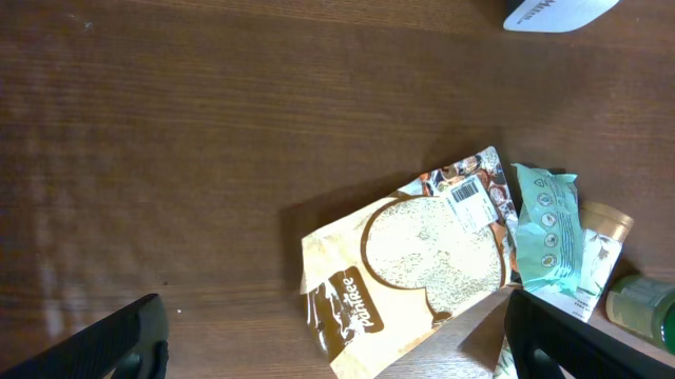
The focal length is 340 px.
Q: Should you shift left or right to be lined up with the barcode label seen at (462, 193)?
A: Right for the barcode label seen at (462, 193).
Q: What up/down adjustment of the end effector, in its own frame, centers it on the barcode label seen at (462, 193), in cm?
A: It's 7.7 cm down.
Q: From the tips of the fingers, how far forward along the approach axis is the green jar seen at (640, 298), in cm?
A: Roughly 19.3 cm ahead of the tips.
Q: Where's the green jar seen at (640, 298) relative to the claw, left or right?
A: Right!
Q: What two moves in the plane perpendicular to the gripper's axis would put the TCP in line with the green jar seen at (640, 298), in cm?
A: It's 31.0 cm right and 18.0 cm down in the gripper's frame.
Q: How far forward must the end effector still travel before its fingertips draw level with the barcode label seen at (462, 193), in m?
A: The barcode label seen at (462, 193): 0.227 m.
